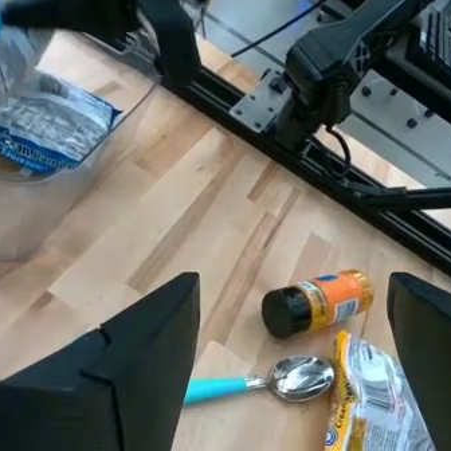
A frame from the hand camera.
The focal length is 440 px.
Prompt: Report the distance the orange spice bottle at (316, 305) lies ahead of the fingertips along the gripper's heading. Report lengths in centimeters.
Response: 24.3 centimeters

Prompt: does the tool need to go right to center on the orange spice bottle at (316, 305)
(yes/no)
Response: yes

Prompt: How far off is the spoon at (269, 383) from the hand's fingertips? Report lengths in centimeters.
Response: 28.5 centimeters

